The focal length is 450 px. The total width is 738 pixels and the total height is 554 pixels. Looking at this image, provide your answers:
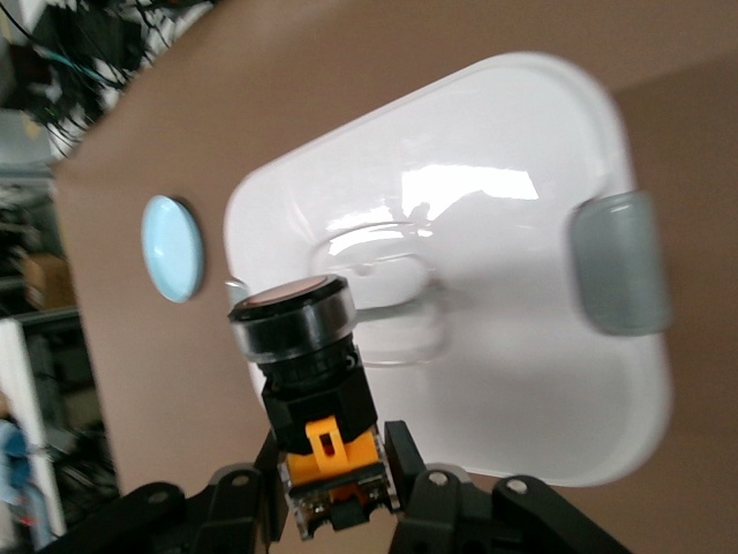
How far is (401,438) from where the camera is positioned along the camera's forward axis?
14.1cm

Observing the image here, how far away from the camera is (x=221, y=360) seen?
741 mm

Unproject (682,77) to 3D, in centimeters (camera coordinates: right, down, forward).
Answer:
(21.2, -13.7, 30.2)

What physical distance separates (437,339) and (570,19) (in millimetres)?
270

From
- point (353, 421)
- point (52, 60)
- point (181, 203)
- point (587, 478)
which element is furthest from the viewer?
point (52, 60)

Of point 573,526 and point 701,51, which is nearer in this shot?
point 573,526

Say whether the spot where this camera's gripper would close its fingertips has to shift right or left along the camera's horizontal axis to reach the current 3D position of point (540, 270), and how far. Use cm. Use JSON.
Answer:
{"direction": "right", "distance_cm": 9.7}

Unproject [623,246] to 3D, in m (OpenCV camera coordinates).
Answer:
(0.114, -0.015, 0.202)

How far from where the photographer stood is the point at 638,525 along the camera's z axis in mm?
364

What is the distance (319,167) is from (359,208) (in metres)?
0.046

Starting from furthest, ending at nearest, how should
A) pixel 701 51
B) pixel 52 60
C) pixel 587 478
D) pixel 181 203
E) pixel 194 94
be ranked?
pixel 52 60, pixel 181 203, pixel 194 94, pixel 701 51, pixel 587 478

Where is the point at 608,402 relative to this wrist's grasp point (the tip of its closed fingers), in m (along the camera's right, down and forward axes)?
(0.127, 0.001, 0.053)

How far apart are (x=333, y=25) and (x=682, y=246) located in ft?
1.325

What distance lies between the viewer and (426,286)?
10.89 inches

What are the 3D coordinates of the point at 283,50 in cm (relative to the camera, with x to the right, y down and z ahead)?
(-10.8, -27.9, 54.2)

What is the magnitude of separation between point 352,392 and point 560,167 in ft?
0.522

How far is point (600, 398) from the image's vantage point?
0.720 ft

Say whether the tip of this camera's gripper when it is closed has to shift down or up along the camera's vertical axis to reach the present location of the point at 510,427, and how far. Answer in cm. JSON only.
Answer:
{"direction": "down", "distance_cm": 2.5}

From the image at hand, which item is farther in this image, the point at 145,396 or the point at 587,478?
the point at 145,396

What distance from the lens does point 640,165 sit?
12.77 inches

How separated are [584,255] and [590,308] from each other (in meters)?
0.026

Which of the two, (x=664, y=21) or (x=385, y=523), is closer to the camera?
(x=664, y=21)

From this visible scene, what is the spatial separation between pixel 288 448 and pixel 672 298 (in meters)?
0.319

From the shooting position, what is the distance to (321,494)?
4.72 inches

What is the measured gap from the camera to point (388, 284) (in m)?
0.297

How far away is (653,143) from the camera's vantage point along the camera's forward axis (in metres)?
0.317

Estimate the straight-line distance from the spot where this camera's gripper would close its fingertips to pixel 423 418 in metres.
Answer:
0.143
